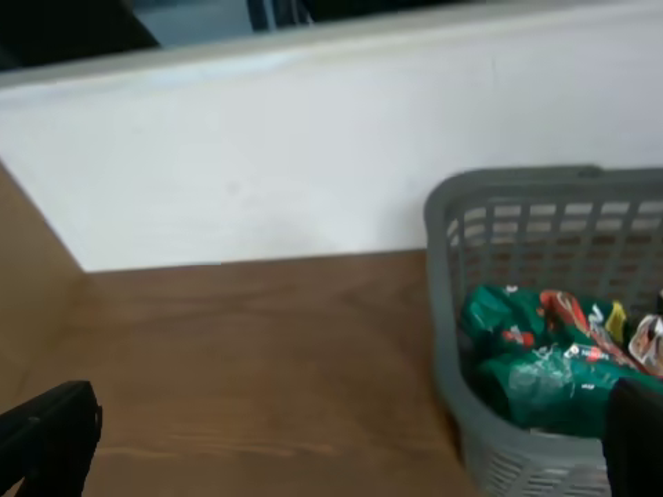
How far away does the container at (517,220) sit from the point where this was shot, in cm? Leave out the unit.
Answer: 50.7
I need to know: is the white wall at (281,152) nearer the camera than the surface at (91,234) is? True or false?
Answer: true
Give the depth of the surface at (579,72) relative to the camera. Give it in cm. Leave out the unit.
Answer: 58.4
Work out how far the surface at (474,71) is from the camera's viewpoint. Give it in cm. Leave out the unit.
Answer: 58.4
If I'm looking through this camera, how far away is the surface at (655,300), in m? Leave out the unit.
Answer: 0.558
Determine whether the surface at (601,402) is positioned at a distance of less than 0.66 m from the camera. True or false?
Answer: true
